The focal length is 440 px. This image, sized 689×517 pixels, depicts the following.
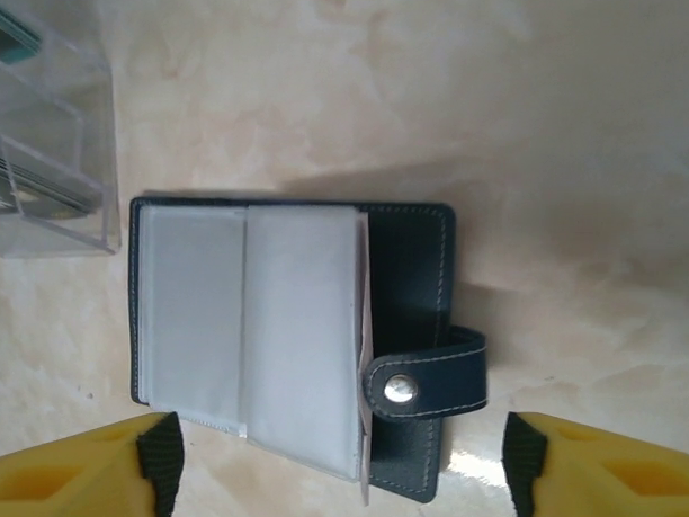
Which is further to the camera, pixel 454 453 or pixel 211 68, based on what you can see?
pixel 211 68

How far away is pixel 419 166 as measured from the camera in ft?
0.526

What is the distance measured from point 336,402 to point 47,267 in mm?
199

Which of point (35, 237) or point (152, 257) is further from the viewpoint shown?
point (35, 237)

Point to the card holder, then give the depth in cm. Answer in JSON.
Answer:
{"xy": [252, 342], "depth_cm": 18.0}

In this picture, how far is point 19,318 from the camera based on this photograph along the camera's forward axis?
10.57 inches

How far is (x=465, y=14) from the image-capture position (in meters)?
0.151

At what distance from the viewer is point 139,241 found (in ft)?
0.685

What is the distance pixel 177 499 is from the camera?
21.9cm

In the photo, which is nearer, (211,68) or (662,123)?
(662,123)

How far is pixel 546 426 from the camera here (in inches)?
3.17

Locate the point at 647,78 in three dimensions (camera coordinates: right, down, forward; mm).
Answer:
(89, -53, 131)

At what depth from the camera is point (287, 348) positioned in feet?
0.565

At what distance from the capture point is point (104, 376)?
0.780 ft

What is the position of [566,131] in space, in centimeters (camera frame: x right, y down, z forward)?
(7.0, -4.0, 14.0)

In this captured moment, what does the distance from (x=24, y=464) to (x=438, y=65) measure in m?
0.157

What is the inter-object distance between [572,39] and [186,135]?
160 millimetres

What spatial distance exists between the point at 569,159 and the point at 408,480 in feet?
0.399
